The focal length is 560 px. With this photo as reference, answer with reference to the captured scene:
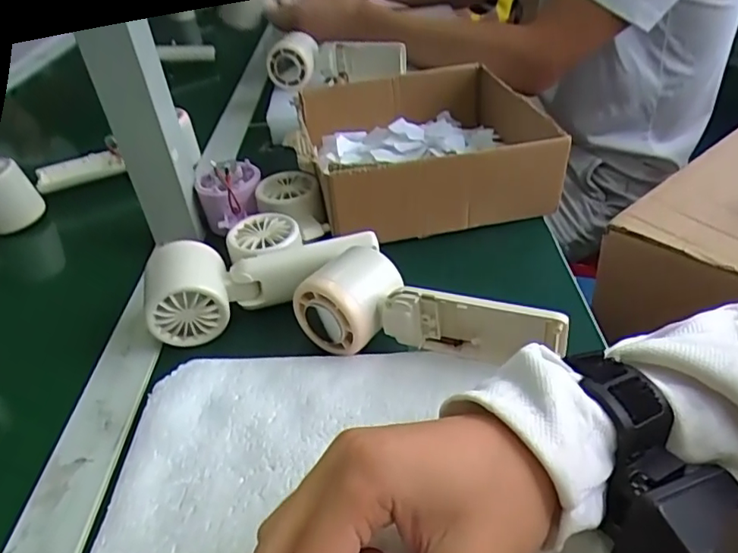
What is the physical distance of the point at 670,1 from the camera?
0.640m

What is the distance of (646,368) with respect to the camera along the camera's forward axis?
10.37 inches

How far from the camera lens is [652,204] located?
1.626 ft

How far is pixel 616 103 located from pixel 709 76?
0.143 metres

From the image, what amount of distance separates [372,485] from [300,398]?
0.148 metres

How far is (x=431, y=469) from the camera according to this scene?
20.1 cm

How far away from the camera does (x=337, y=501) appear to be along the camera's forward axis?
193 mm

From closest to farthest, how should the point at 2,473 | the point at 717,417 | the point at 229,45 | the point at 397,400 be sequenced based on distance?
1. the point at 717,417
2. the point at 397,400
3. the point at 2,473
4. the point at 229,45

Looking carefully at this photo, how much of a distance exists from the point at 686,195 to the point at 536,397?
366 mm

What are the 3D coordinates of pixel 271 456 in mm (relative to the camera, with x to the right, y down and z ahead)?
(-53, 98, 306)

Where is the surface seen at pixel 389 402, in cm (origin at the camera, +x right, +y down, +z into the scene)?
(1.2, 7.4, 32.9)

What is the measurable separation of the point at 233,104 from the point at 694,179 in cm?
53.3

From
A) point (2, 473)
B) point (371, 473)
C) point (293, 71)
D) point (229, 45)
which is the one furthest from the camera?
point (229, 45)

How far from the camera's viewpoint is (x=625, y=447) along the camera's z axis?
0.240 meters

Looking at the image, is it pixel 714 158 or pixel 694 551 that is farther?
pixel 714 158

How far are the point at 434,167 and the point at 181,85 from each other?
25.99 inches

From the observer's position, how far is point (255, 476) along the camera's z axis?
29.8 centimetres

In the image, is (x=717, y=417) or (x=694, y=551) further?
(x=717, y=417)

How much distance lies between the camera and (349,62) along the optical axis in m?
0.666

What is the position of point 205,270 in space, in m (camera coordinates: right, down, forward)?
(-0.111, -0.004, 0.380)

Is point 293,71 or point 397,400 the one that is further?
point 293,71

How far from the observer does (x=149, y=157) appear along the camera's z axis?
438 mm

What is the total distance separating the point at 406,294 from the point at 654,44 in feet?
1.918
